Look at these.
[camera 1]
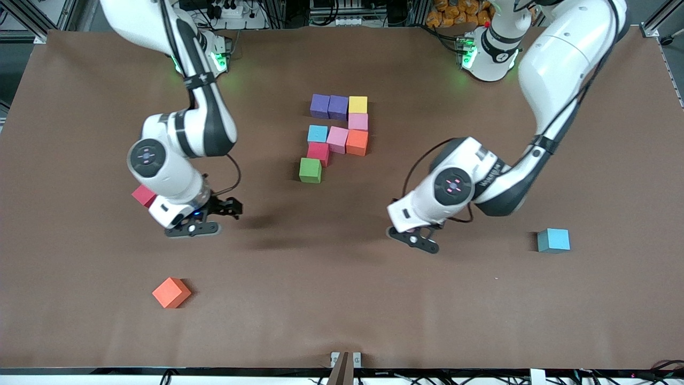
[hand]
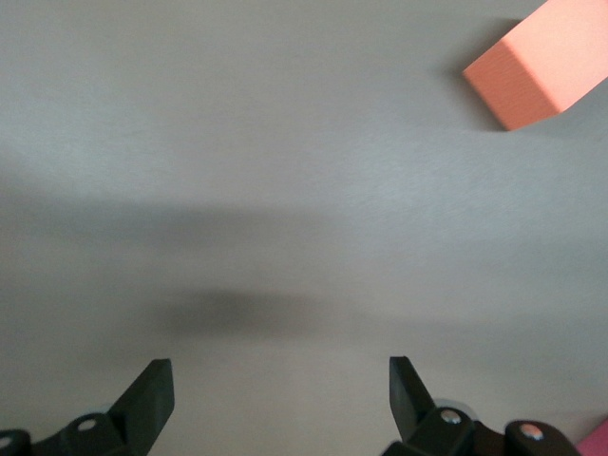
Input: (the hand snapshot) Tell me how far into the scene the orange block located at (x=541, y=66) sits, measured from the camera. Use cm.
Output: 22.3 cm
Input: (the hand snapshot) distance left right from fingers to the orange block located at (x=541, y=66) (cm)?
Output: right by 15.6 cm
